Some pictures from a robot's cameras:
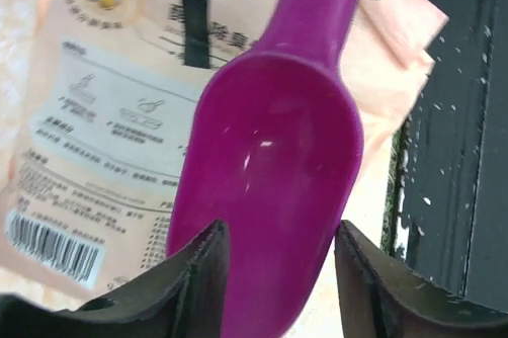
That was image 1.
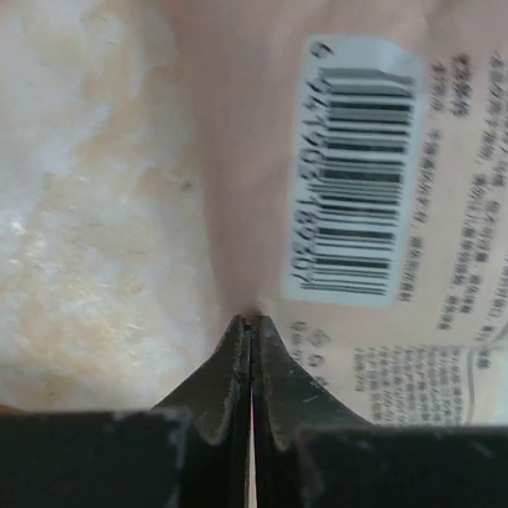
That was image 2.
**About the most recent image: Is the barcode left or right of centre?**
right

